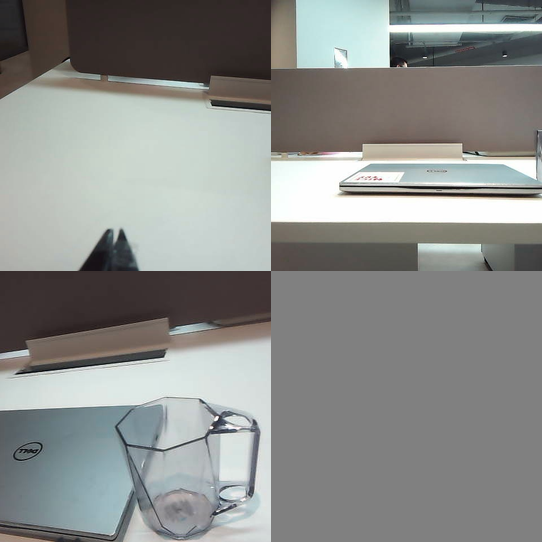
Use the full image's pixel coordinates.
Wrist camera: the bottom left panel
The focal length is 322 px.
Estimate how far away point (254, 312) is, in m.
0.68
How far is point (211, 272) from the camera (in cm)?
65.7
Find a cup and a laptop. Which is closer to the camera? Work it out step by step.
Cup: at (181, 470), depth ≈ 23.9 cm
Laptop: at (21, 470), depth ≈ 39.5 cm
Depths: 23.9 < 39.5
Answer: cup
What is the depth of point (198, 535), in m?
0.28
